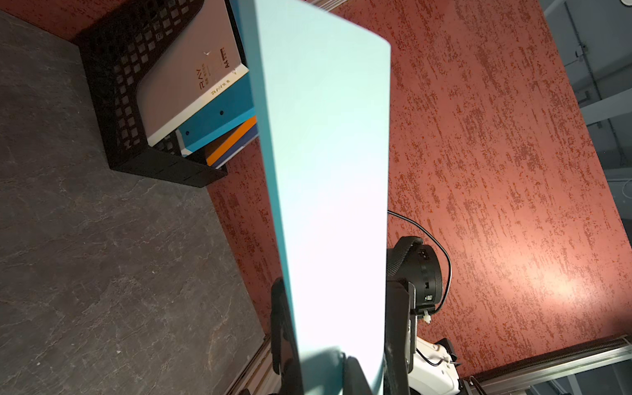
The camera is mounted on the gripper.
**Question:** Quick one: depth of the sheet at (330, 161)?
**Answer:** 0.071 metres.

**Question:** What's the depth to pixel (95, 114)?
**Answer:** 0.549 metres.

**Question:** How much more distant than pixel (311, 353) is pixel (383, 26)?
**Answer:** 0.662 metres.

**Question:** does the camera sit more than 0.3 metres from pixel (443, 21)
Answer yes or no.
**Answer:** Yes.

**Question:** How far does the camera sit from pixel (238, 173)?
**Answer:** 0.833 metres.

